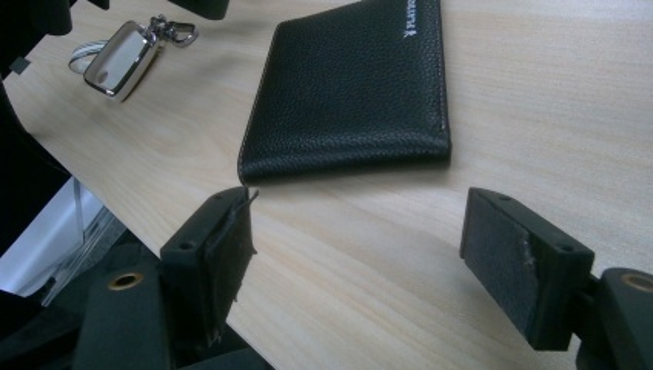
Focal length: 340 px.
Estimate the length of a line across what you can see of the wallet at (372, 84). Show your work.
True size ≈ 9.7 cm
Endpoints: (256, 98), (444, 76)
Size in the image = √((444 - 256)² + (98 - 76)²) = 189 px
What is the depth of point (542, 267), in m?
0.067
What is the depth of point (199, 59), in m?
0.258
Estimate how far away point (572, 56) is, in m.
0.140
